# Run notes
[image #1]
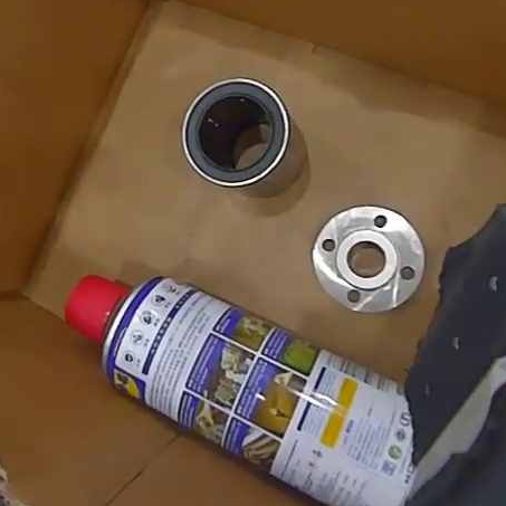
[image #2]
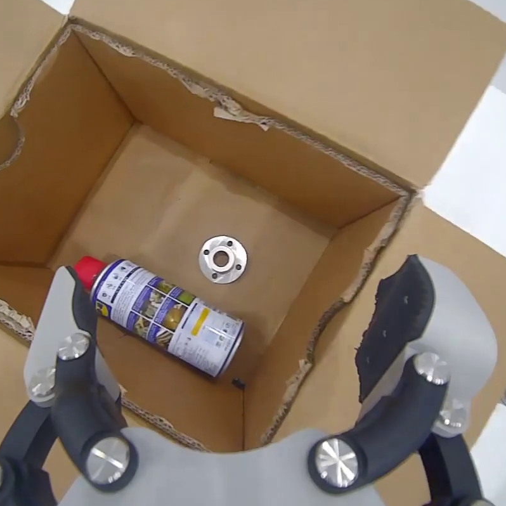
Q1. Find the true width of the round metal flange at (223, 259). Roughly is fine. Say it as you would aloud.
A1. six centimetres

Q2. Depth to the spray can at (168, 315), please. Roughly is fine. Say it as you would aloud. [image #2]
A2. twenty-nine centimetres

